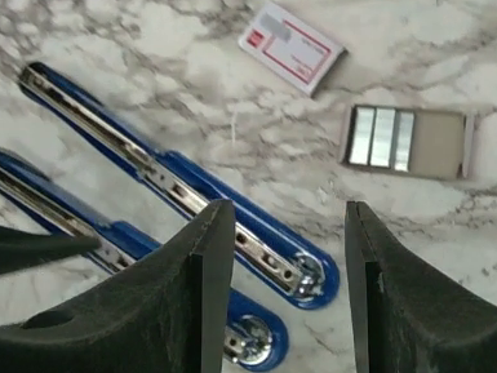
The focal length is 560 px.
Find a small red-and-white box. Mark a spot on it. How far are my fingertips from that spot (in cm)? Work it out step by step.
Where the fingertips would meet: at (291, 212), depth: about 14.9 cm
Small red-and-white box: at (298, 53), depth: about 37.0 cm
Forward = object depth - fingertip depth = 37.0 - 14.9 = 22.1 cm
Right of the fingertips: about -0.3 cm
Down from the fingertips: about -7.7 cm
Straight-line distance = sqrt(forward^2 + right^2 + down^2) = sqrt(22.1^2 + (-0.3)^2 + (-7.7)^2) = 23.4 cm
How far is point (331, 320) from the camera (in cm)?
33.8
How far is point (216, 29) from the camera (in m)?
0.407
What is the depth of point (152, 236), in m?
0.390
